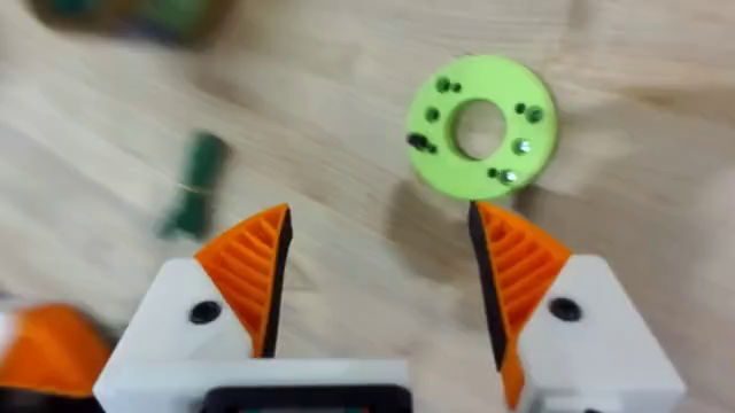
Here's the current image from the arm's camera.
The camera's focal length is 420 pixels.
Is the spot at pixel x=319, y=77 nearer the camera than the spot at pixel x=647, y=267 is? (Y/N)
N

Is the spot at pixel x=308, y=308 nearer the camera than the spot at pixel x=527, y=76 is? (Y/N)
N

Is the spot at pixel x=709, y=330 nearer the camera than the spot at pixel x=196, y=121 is? (Y/N)
Y

What's the distance to the spot at pixel x=124, y=119 from the camera position?
about 42.7 centimetres

Determine the distance from the spot at pixel x=196, y=121 to the spot at pixel x=709, y=330.
about 40.5 centimetres

If you stretched a string from the spot at pixel x=124, y=119 straight to the spot at pixel x=319, y=77, how long would it be?
about 23.5 centimetres

